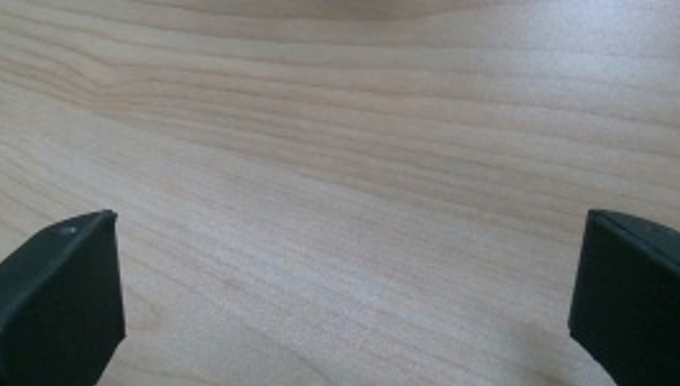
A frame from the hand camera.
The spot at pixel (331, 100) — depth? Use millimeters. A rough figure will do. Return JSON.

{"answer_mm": 155}

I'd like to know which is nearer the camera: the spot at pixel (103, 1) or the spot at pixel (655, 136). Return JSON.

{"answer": "spot at pixel (655, 136)"}

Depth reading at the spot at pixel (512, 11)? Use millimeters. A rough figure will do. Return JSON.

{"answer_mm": 171}

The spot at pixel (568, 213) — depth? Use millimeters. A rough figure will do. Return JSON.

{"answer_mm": 132}

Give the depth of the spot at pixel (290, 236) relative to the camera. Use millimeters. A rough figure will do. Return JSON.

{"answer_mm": 132}

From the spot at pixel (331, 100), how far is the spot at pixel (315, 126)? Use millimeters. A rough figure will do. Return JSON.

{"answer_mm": 10}

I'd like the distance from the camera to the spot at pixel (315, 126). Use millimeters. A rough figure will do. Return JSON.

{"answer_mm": 151}

